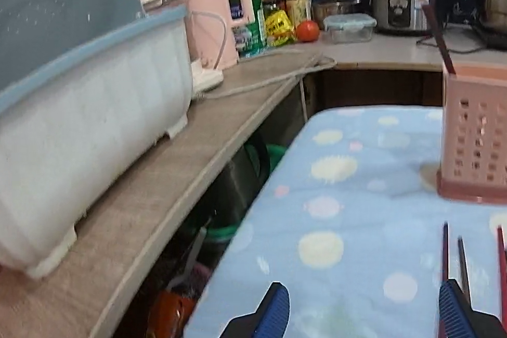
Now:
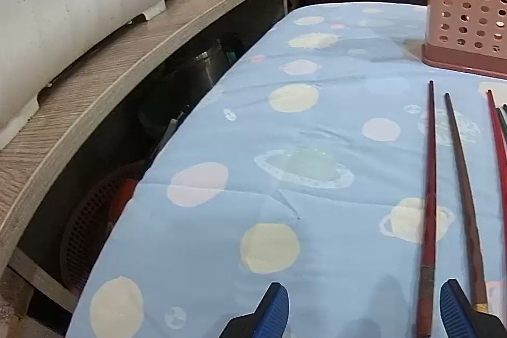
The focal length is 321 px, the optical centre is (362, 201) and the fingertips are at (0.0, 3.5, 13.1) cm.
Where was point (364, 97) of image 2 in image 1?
[385, 248]
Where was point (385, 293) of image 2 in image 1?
out of view
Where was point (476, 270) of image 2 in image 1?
out of view
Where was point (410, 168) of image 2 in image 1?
[424, 328]
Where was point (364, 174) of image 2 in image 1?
[386, 335]
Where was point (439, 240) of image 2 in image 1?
out of view
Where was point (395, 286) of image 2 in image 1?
out of view
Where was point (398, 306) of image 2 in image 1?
out of view
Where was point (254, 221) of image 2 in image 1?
out of view
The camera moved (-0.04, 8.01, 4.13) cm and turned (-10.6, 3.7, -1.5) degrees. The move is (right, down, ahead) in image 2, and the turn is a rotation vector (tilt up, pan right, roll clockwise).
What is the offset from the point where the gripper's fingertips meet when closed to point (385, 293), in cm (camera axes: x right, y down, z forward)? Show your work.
In image 1: out of view, so can't triangulate
Depth ≈ 16.0 cm
Right of the camera = (x - centre x) * depth / focal length = (385 - 362) * 16.0 / 321 = 1.1 cm
Down from the camera = (y - centre y) * depth / focal length = (293 - 201) * 16.0 / 321 = 4.6 cm
From the fingertips = (right, down, depth) - fingertips = (1.1, 4.6, 16.0) - (0.0, 3.5, 13.1) = (1.1, 1.1, 2.9) cm
Would closing now pinch that exact spot? no
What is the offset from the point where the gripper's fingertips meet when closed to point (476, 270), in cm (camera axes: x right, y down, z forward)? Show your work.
In image 1: out of view, so can't triangulate
Depth ≈ 16.6 cm
Right of the camera ≈ 6.3 cm
Down from the camera ≈ 3.8 cm
From the fingertips = (right, down, depth) - fingertips = (6.3, 3.8, 16.6) - (0.0, 3.5, 13.1) = (6.3, 0.3, 3.5) cm
Would closing now pinch that exact spot? no
